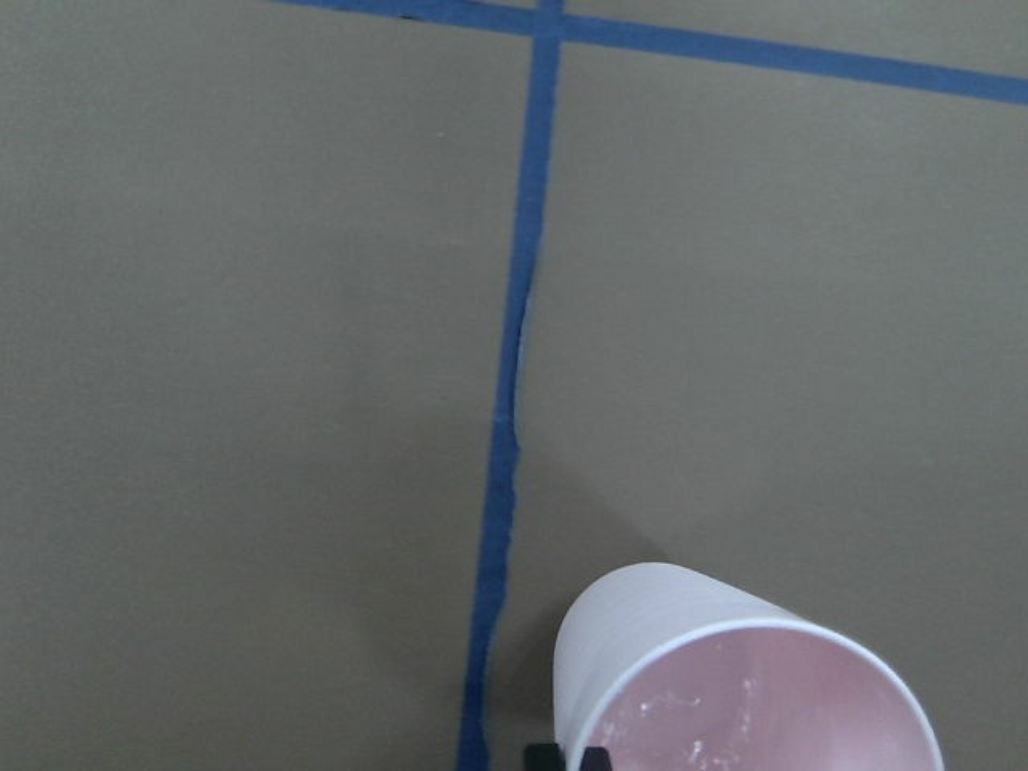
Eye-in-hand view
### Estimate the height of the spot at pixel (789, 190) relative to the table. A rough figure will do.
around 0 millimeters

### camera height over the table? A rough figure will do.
around 239 millimeters

